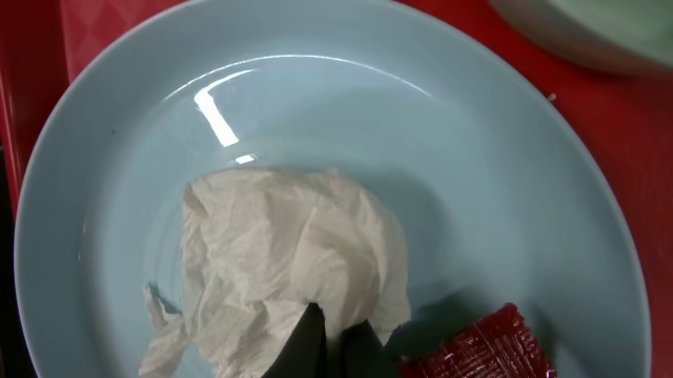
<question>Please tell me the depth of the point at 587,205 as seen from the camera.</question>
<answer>The camera is 7.5 cm from the point at 587,205.</answer>
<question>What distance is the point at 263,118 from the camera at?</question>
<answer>10.6 cm from the camera.</answer>
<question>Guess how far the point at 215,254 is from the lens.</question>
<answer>Roughly 11.3 cm.</answer>
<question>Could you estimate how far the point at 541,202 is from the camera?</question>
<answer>It's 8.3 cm away.</answer>
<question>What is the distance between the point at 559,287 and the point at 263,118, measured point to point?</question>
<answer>My estimate is 9.4 cm.</answer>
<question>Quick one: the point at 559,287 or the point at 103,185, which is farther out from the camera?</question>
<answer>The point at 103,185 is the farther one.</answer>
